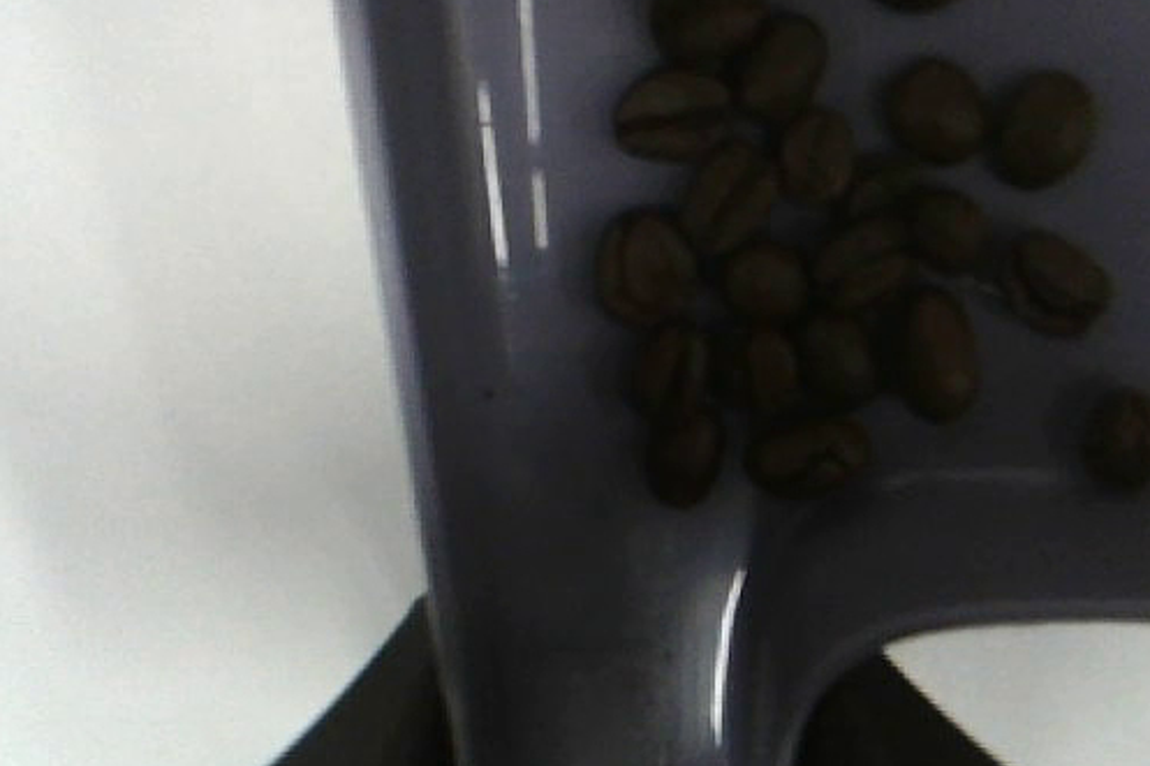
The true width of the coffee bean at (672, 114) is 10 mm.
The coffee bean at (672, 114) sits 101 mm from the camera.
